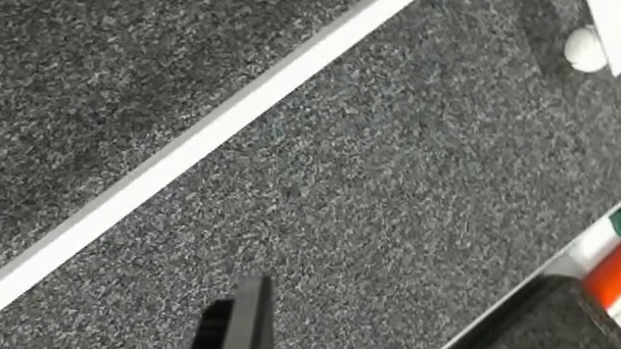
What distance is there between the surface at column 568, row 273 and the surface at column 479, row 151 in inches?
37.7
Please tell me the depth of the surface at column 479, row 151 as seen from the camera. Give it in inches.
49.7
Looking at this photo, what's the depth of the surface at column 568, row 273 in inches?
12.9
